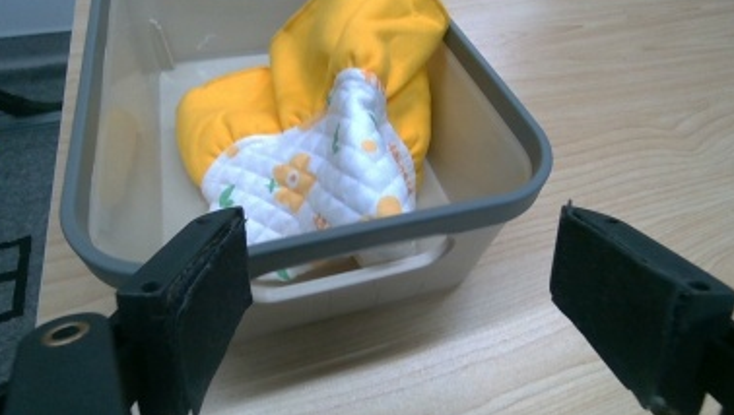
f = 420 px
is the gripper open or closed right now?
it's open
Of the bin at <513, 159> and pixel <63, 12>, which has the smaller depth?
the bin at <513, 159>
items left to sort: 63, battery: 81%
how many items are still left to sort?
63 items
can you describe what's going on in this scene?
a pale plastic bin with a grey rim sits on a light wood-grain table, holding a yellow fabric item with a quilted white floral part. two black gripper fingers reach in from the bottom corners, and there's a dark floor off to the left.
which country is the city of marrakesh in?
morocco
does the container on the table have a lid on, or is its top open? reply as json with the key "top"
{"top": "open"}
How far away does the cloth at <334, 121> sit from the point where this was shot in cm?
20.3 centimetres
